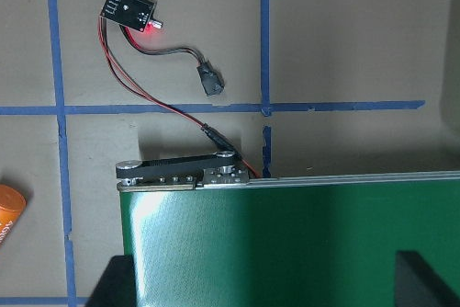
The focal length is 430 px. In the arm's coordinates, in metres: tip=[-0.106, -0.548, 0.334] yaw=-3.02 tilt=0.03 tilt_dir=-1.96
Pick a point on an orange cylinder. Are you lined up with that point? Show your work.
Orange cylinder: at (0, 206)
Going straight down, the gripper lands at: (237, 132)
Gap right in the image ≈ -0.264 m
Gap up in the image ≈ -0.072 m
Image right, in the arm's axes = (cos(yaw), sin(yaw)) = (cos(-3.02), sin(-3.02)) = (-0.993, -0.121)
Image up, in the arm's axes = (-sin(yaw), cos(yaw)) = (0.121, -0.993)
Move = gap right × image right + gap up × image up = -0.264 × (-0.993, -0.121) + (-0.072) × (0.121, -0.993) = (0.253, 0.103) m
Goal = tip + move = (-0.106, -0.548) + (0.253, 0.103) = (0.147, -0.445) m
Length of the move = √(0.253² + 0.103²) = 0.273 m
Lined up (within 0.02 m)? 0.273 ≥ 0.02, so no
